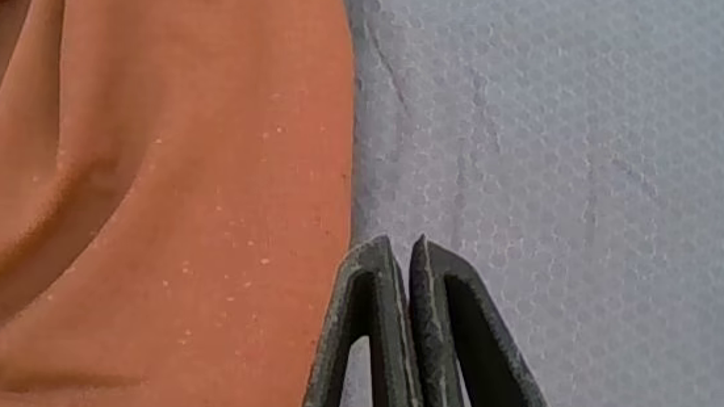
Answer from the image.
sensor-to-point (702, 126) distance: 37.1 centimetres
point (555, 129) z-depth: 36.6 centimetres
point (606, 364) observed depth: 33.3 centimetres
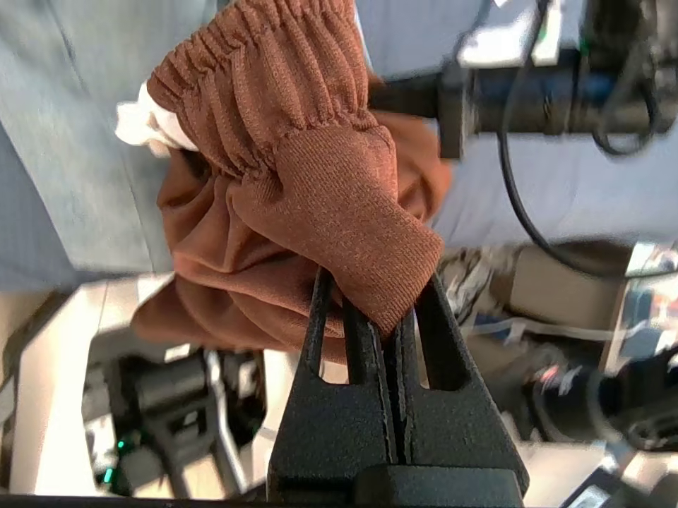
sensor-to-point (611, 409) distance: 49.9 centimetres
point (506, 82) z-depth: 28.7 centimetres
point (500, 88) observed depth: 28.8 centimetres
